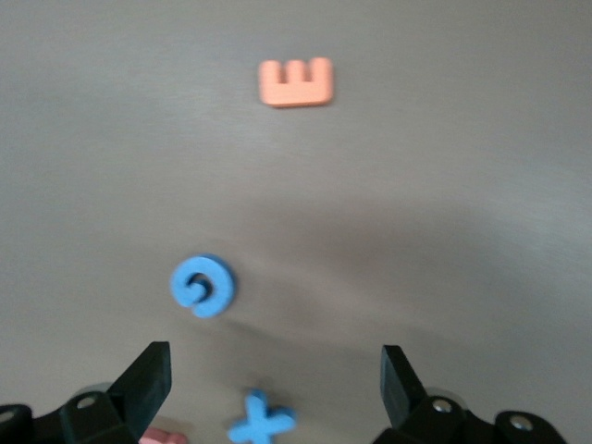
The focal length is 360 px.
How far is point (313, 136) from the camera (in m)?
0.180
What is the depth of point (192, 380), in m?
0.204
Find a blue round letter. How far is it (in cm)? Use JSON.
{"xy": [202, 286], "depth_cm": 18.9}
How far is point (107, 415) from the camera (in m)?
0.098
